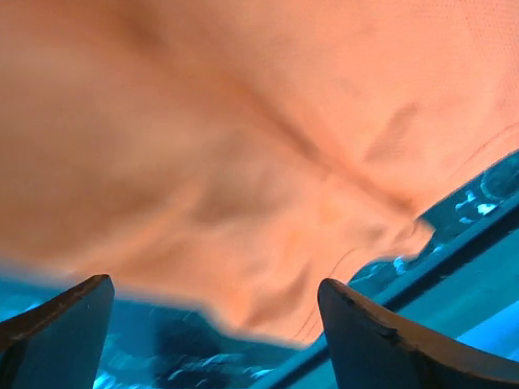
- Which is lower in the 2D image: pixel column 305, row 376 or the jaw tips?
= pixel column 305, row 376
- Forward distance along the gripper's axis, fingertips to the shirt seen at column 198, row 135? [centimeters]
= 4.0
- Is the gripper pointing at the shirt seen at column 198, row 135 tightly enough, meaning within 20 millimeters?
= no
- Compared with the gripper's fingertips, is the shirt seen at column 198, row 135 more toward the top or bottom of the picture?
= top
